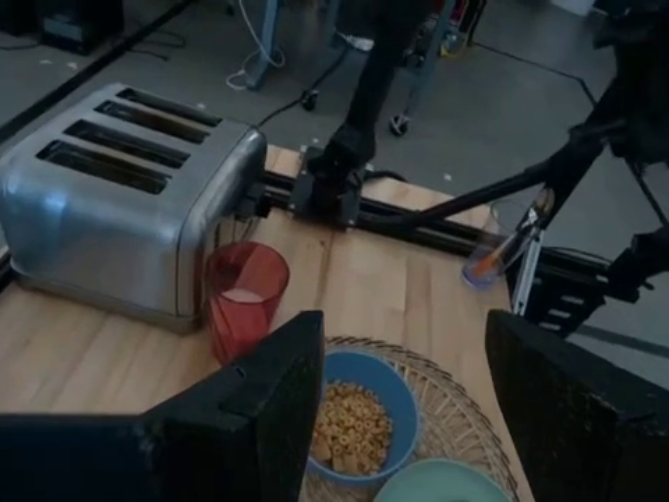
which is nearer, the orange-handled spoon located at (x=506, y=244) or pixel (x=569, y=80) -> The orange-handled spoon located at (x=506, y=244)
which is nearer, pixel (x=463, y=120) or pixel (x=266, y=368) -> Pixel (x=266, y=368)
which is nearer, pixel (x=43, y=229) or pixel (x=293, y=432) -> Pixel (x=293, y=432)
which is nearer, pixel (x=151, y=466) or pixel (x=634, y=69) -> Pixel (x=151, y=466)
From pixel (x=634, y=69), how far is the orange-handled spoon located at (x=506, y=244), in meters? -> 0.333 m
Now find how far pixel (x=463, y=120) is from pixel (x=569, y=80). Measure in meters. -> 2.168 m
